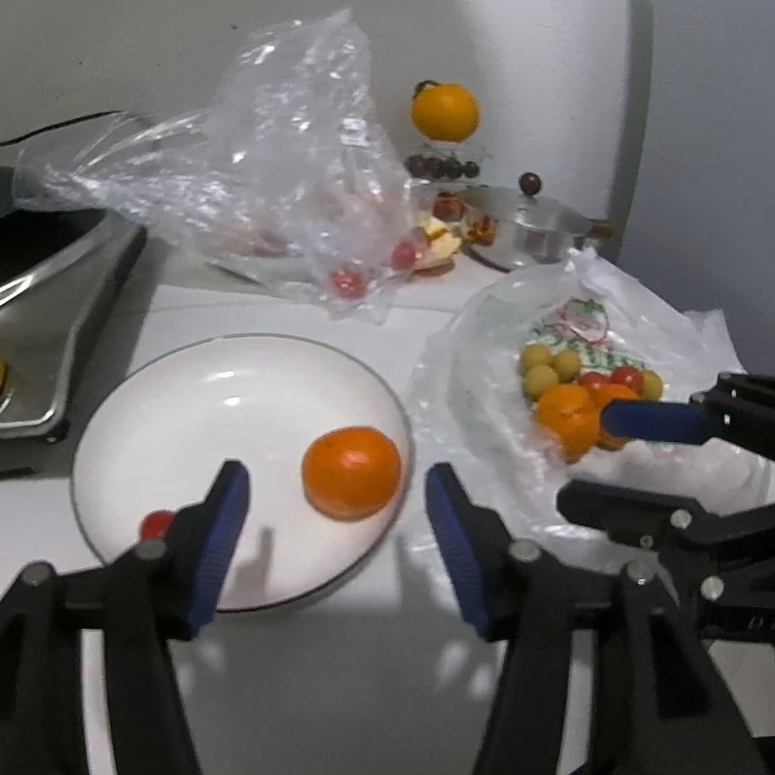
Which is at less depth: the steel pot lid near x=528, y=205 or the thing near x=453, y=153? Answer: The steel pot lid
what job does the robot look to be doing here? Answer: it seems to be moving fruit between the plate and a plastic bag.
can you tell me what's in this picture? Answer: black gripper arms with blue pads reach over a white counter with a round plate, some fruit, plastic bags and a metal pot.
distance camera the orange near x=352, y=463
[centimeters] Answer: About 17.1 centimeters
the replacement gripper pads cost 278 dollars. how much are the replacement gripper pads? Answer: they cost 278 dollars.
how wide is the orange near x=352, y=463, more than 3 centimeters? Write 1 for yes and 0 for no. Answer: 1
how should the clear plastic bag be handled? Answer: gently, so it doesn't tear
